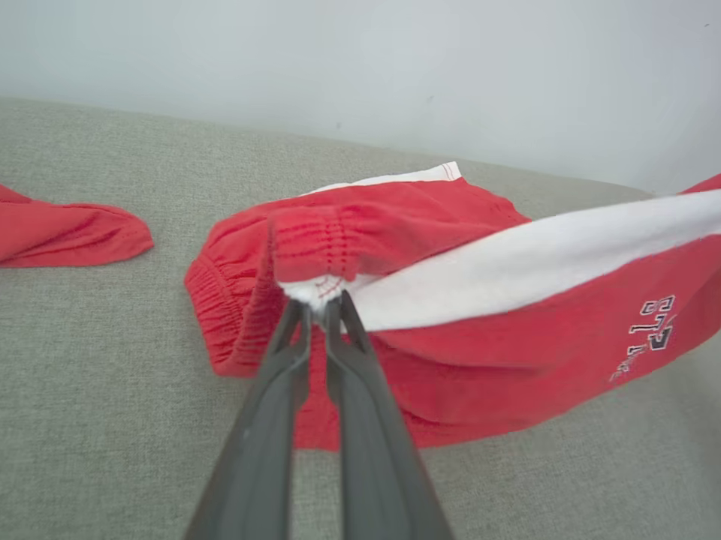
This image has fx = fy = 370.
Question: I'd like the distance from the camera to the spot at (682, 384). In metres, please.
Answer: ~0.310 m

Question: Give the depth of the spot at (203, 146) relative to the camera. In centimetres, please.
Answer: ~27.7 cm

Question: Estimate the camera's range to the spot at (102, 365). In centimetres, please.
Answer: ~15.5 cm

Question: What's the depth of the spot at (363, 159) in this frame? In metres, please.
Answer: ~0.345 m

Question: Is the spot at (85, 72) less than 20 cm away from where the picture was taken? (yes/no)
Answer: No

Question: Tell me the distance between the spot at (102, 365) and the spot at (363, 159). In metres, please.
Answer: ~0.269 m

